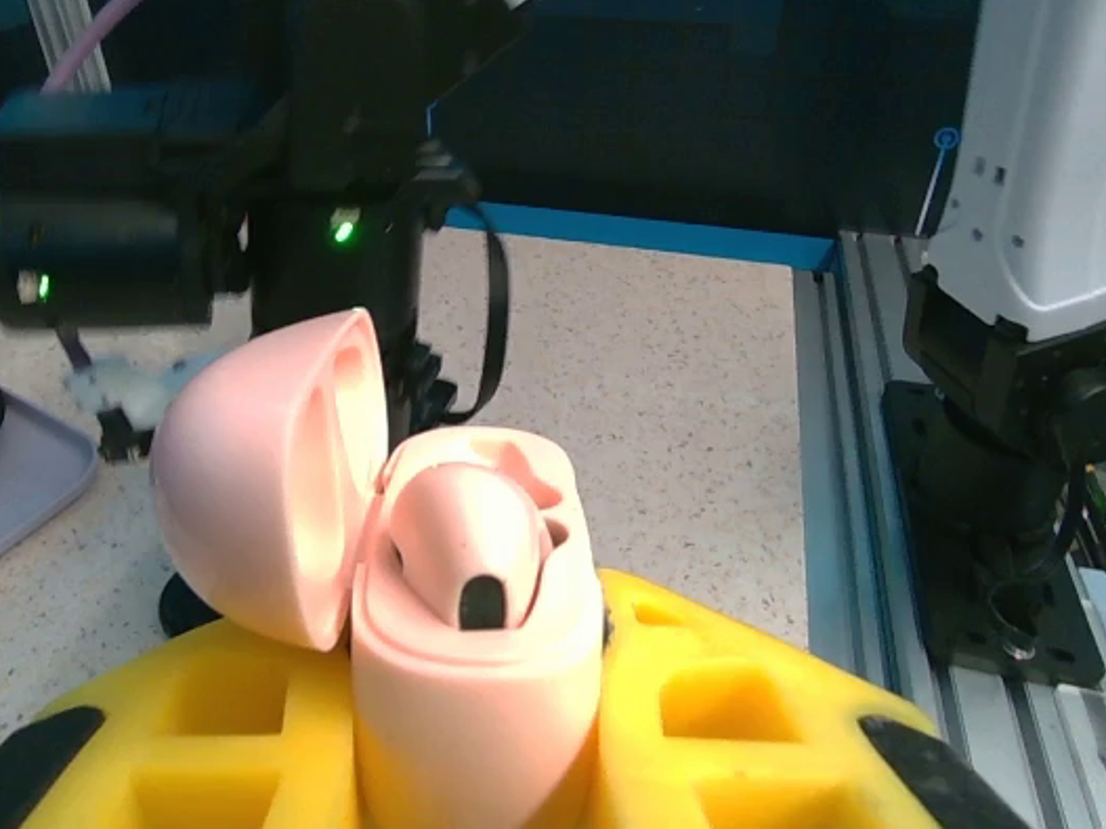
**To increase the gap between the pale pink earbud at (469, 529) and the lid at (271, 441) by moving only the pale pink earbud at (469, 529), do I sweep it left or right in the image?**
right

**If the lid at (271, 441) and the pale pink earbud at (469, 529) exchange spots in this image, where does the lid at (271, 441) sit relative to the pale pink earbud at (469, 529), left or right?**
right

